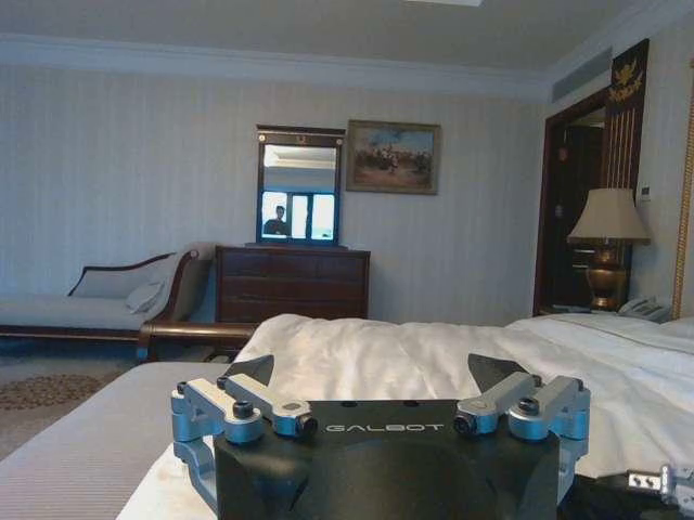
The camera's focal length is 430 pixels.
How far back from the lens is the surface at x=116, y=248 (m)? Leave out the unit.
3.61
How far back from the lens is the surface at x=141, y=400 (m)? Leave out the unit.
1.27
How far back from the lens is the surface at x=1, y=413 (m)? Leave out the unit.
2.16
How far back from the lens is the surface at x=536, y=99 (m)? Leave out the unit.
3.81
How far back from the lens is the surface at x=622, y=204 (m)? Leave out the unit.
2.44
